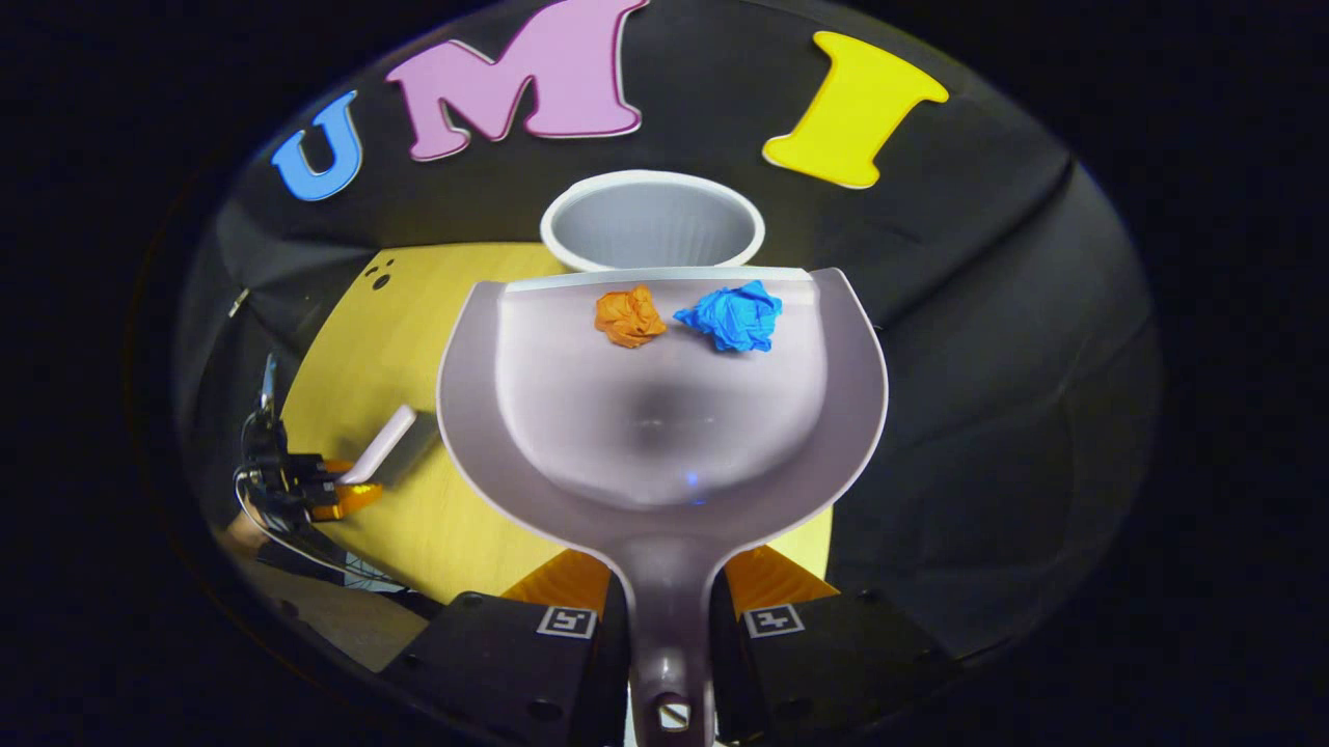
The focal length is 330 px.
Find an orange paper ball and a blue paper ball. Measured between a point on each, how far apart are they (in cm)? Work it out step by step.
Orange paper ball: pixel (629, 315), depth ≈ 16.9 cm
Blue paper ball: pixel (734, 313), depth ≈ 15.6 cm
Difference in the image plane ≈ 5.2 cm
Depth difference = 16.9 - 15.6 = 1.3 cm
Total distance = sqrt(difference in the image plane^2 + depth difference^2) = sqrt(5.2^2 + 1.3^2) = 5.4 cm
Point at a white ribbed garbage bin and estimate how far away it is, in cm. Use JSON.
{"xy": [652, 224], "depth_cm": 41.9}
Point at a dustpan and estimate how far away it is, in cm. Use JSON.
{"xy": [666, 416], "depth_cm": 16.6}
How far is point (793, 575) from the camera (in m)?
0.09
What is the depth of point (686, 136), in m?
0.31
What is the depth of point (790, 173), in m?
0.33
